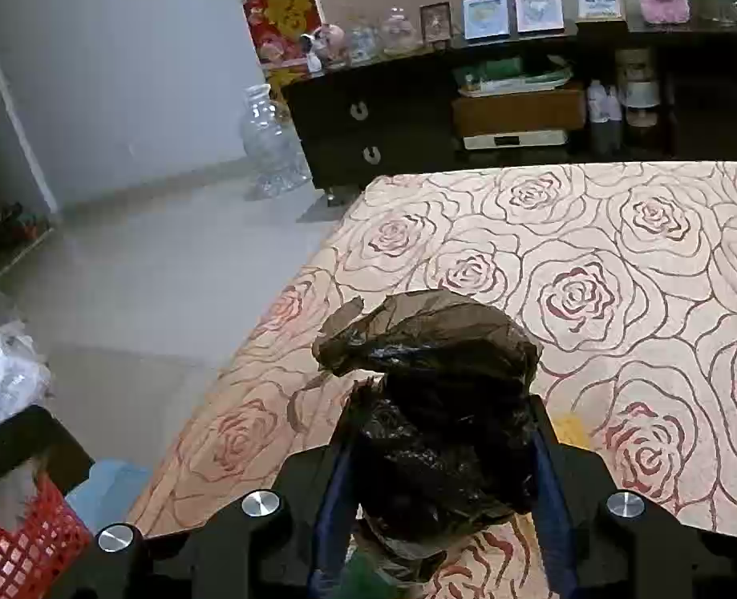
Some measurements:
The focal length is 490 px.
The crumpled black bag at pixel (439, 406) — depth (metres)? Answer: Depth: 0.11 m.
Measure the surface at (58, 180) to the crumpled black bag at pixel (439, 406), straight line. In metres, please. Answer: Straight line: 3.83 m.
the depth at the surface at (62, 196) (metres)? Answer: About 3.12 m from the camera.
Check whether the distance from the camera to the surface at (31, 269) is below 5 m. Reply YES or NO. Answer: YES
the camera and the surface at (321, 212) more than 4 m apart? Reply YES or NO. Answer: NO
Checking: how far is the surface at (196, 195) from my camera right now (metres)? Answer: Maybe 2.30 m.
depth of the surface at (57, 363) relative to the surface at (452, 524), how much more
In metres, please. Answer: The gap is 1.36 m.
